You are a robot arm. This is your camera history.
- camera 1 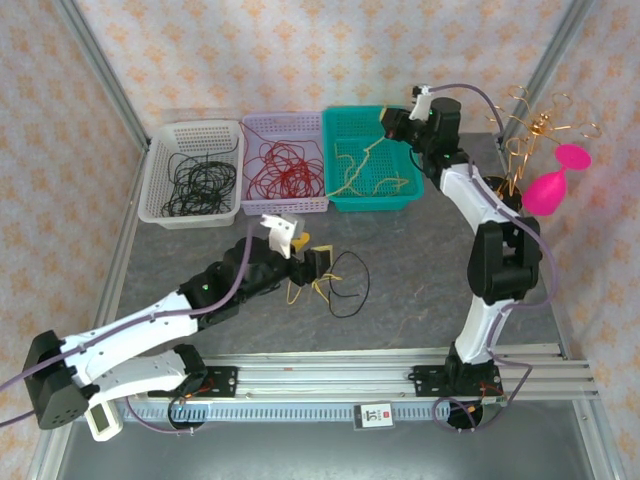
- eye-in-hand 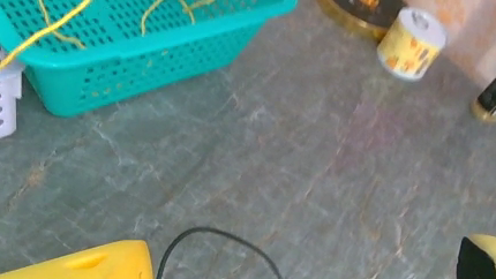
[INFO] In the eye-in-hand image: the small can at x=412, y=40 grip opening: 0.072 meters.
